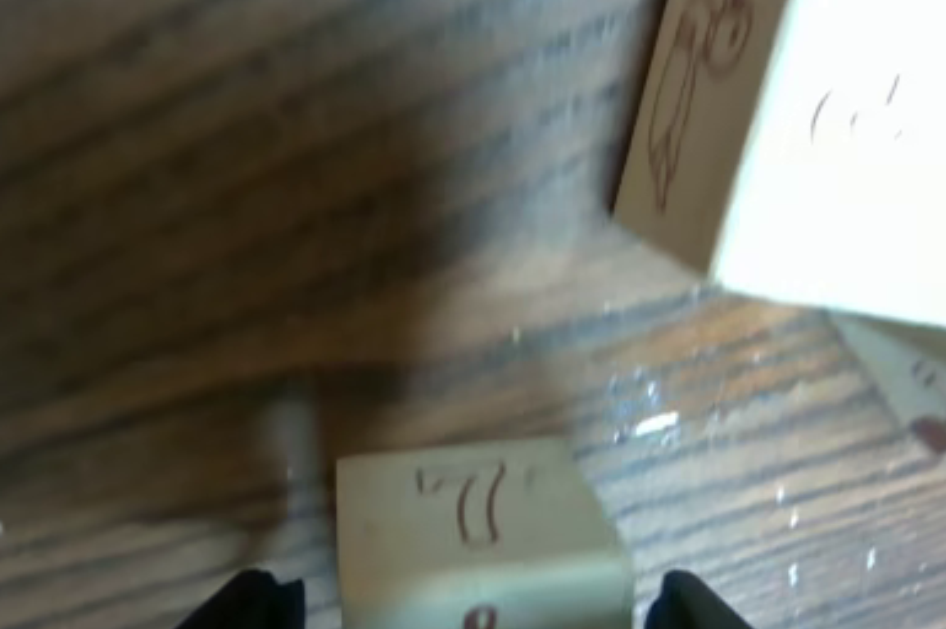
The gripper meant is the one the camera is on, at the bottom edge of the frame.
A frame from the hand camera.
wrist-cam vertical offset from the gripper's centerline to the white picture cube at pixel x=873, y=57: 0.064 meters up
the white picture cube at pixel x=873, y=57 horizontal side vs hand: Right
